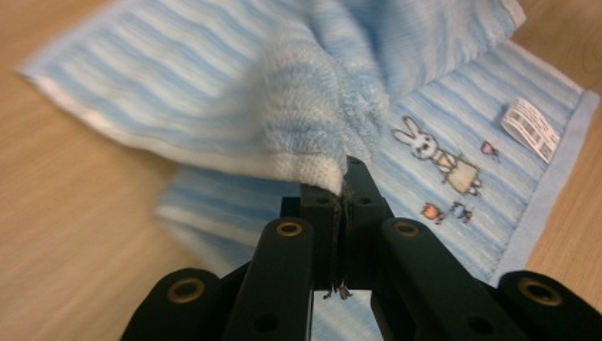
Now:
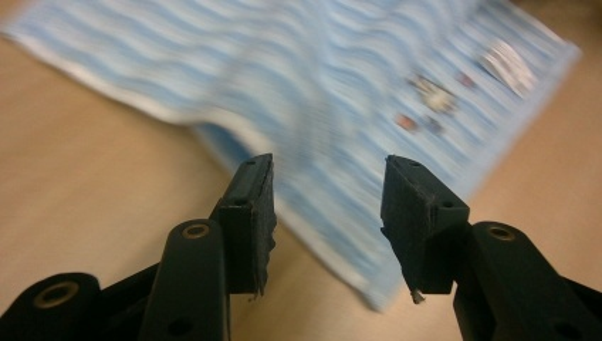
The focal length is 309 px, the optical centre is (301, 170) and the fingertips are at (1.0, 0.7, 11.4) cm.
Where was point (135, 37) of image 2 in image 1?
[160, 83]
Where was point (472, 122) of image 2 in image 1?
[500, 201]
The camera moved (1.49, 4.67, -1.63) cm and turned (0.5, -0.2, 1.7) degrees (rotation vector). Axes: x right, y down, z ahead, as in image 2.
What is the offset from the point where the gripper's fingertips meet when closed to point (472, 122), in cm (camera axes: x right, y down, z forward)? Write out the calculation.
Same point in image 1: (500, 201)
Lens distortion: small
Without the rotation = (500, 201) rotated by (-0.5, 0.2, -1.7) degrees = (503, 198)
Shift in y = 198 - 122 = 76 px
Pixels from centre = 198 - 170 = 28 px
Depth = (focal length * move down - pixels from centre * move ahead) / shift = (309 * 4.67 - 28 * (-1.63)) / 76 = (1443.03 - (-45.64)) / 76 = 1488.67 / 76 = 19.6 cm
Right of the camera = (x - centre x) * depth / focal length = (472 - 301) * 19.6 / 309 = 10.8 cm
Down from the camera = (y - centre y) * depth / focal length = (122 - 170) * 19.6 / 309 = -3.0 cm
From the fingertips = (right, down, depth) - fingertips = (10.8, -3.0, 19.6) - (1.0, 0.7, 11.4) = (9.8, -3.7, 8.2) cm
Between the fingers? no
